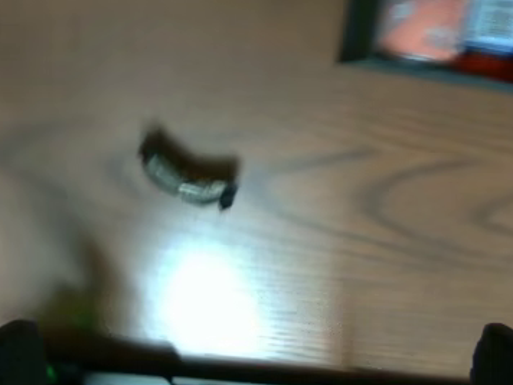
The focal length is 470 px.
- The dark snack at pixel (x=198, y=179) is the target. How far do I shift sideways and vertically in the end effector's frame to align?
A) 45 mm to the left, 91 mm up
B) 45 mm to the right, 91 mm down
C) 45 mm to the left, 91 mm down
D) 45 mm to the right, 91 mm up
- C
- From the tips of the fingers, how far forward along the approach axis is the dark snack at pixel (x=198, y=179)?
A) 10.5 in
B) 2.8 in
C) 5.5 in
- A
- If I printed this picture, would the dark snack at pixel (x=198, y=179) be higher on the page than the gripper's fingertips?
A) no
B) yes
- B
